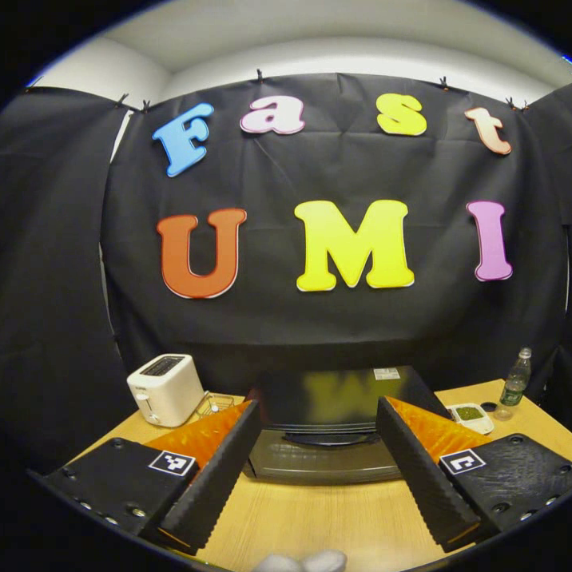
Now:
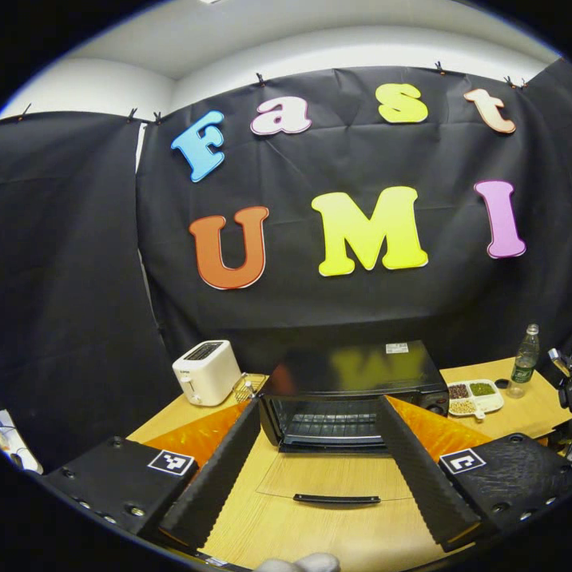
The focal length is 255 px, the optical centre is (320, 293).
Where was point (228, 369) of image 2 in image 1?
[189, 388]
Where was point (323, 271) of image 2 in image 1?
[301, 285]
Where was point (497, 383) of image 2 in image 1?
[483, 406]
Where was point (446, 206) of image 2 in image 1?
[436, 225]
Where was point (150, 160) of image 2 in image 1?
[128, 149]
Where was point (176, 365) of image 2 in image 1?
[131, 380]
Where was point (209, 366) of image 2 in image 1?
[169, 383]
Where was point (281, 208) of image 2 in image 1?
[261, 212]
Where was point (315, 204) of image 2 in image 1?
[298, 211]
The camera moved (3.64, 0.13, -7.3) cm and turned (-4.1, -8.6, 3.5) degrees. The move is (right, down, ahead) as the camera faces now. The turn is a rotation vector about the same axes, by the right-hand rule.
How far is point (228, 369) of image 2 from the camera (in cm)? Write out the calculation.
In image 1: (189, 388)
Lens distortion: too large to triangulate
Depth: about 67.7 cm
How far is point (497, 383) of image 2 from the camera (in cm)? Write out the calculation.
In image 1: (483, 406)
Lens distortion: too large to triangulate
Depth: about 50.1 cm
